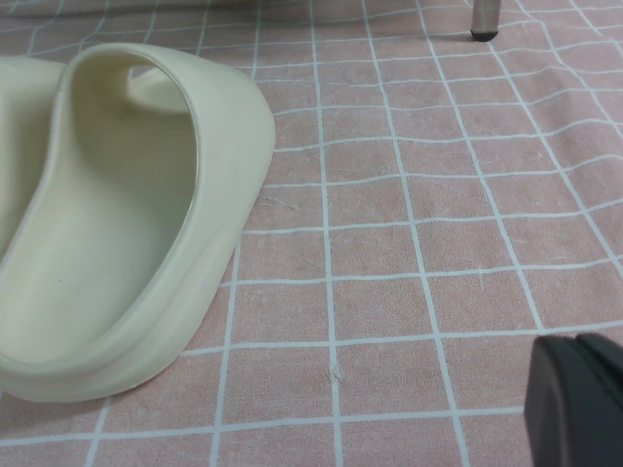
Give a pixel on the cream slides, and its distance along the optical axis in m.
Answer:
(102,213), 0.328 m

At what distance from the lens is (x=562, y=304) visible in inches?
11.22

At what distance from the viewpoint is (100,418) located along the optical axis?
0.26 m

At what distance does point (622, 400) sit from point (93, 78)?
0.32m

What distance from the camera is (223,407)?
0.842 feet

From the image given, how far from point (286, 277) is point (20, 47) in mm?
389

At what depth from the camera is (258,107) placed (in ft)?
1.24

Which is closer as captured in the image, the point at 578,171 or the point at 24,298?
the point at 24,298

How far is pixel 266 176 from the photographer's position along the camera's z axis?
1.233 feet

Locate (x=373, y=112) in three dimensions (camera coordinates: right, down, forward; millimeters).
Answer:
(45, -88, 426)

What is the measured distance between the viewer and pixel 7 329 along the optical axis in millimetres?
260

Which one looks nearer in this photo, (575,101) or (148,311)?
(148,311)

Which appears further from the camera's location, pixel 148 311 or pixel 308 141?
pixel 308 141

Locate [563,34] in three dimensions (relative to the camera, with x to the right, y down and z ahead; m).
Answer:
(0.213, -0.168, 0.497)

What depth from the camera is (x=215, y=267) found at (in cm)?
29.9

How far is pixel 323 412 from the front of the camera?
9.89 inches

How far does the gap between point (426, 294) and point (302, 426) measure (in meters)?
0.09

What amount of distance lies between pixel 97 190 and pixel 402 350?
0.633ft
